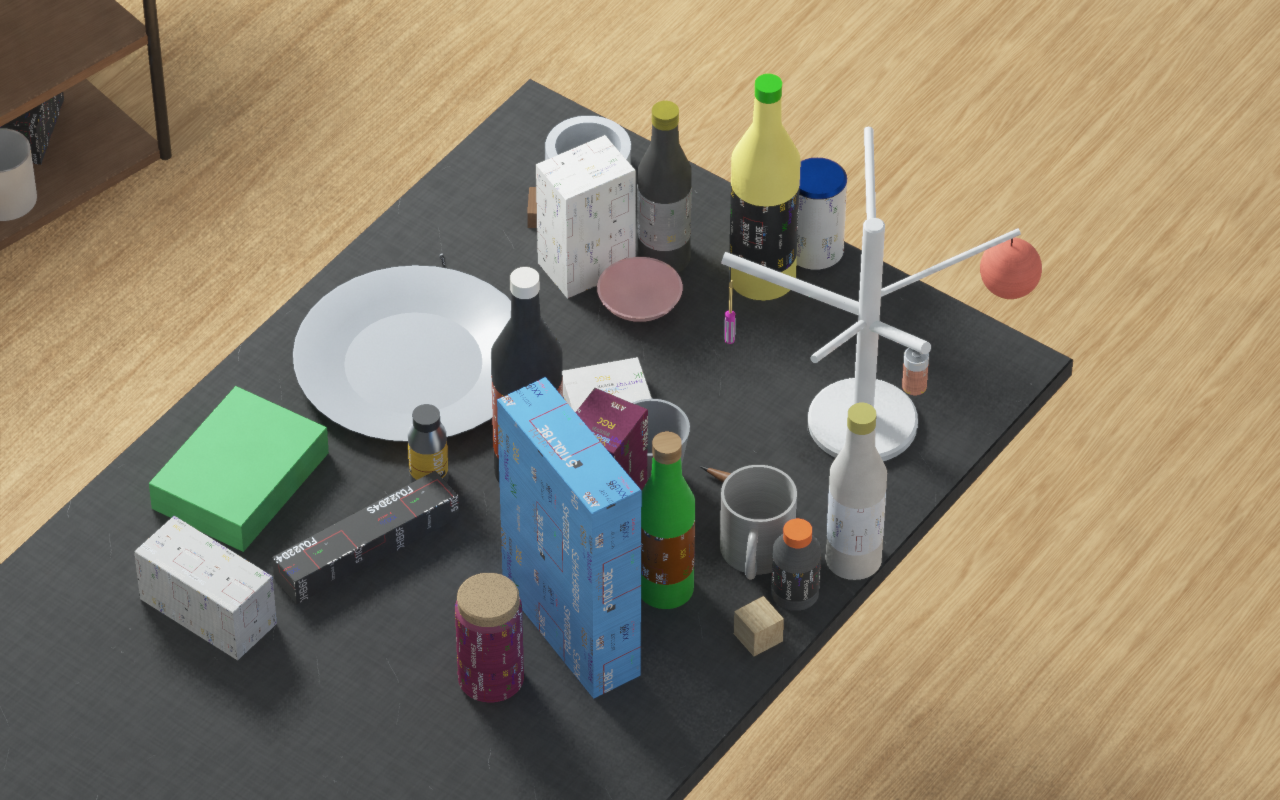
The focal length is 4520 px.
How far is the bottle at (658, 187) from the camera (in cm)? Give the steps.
True size ≈ 5.9 cm
Edge pixels: (638, 187), (691, 187)
Apparent size = 691 - 638 = 53 px
Depth = focal length × true size / apparent size = 4520 × 5.9 / 53 = 503.2 cm
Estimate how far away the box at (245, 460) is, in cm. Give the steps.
True size ≈ 17.2 cm
Edge pixels: (190, 525), (288, 410)
Apparent size = √((288 - 190)² + (525 - 410)²) = 151 px
Depth = focal length × true size / apparent size = 4520 × 17.2 / 151 = 514.9 cm
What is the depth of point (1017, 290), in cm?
482.5
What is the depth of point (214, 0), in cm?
650.2
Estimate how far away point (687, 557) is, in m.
4.737
